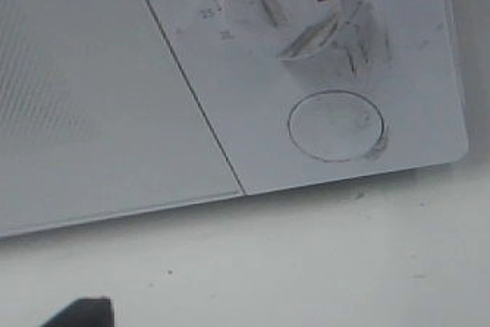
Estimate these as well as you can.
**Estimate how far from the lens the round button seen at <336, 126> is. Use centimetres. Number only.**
27.2

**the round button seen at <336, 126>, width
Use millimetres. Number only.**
35

